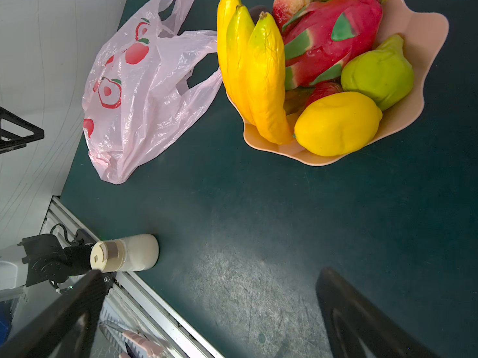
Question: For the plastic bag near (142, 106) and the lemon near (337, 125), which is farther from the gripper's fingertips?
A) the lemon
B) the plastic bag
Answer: B

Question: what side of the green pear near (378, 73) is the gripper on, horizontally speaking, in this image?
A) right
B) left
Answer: B

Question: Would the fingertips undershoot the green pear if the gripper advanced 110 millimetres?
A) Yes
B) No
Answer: A

